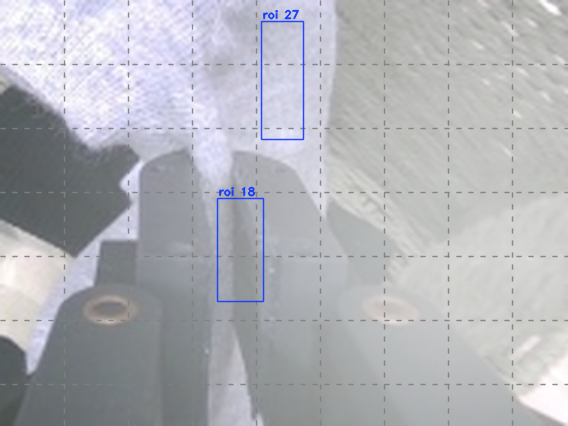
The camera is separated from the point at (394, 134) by 10.8 inches.
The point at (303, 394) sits 3.3 inches from the camera.
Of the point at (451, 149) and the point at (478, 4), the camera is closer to the point at (478, 4).
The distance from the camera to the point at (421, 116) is 10.9 inches.
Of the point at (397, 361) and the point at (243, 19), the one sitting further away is the point at (243, 19).
